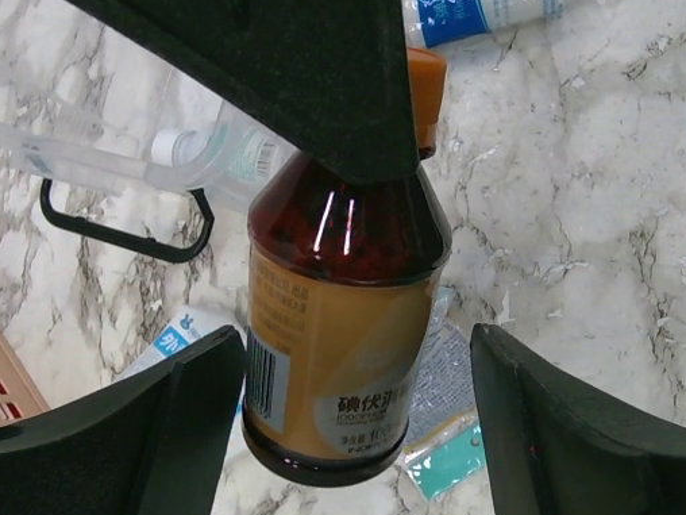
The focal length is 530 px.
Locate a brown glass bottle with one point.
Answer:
(343,333)

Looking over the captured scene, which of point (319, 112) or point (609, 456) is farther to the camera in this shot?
point (319, 112)

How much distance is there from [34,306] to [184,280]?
0.421 feet

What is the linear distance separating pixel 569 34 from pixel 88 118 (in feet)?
1.090

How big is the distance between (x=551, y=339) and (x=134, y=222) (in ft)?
0.918

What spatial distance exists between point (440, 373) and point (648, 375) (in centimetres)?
10.2

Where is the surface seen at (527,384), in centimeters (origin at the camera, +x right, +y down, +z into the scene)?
(3.4, 2.4, 9.6)

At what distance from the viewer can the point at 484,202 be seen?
288 mm

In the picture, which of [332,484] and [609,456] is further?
[332,484]

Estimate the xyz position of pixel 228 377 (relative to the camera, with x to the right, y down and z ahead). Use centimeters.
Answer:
(-2.8, 3.0, 13.4)

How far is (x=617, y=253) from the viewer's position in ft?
0.852

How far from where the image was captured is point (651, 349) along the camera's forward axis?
0.248 metres

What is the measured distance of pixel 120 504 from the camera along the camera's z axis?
79 mm

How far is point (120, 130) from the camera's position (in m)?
0.389

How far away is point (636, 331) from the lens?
0.824 feet

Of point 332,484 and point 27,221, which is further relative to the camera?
point 27,221

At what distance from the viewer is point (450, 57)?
30.8cm

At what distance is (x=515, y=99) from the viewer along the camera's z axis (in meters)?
0.291
